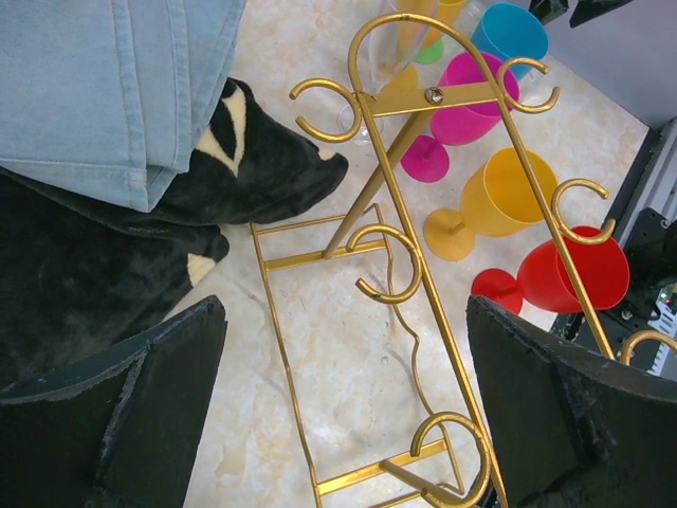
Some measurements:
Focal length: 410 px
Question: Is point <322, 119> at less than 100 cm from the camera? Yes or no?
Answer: Yes

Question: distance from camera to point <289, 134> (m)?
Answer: About 0.449 m

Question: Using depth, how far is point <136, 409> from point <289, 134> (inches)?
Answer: About 15.6 in

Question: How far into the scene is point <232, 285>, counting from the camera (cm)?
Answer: About 48.7 cm

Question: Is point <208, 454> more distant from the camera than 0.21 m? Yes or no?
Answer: Yes

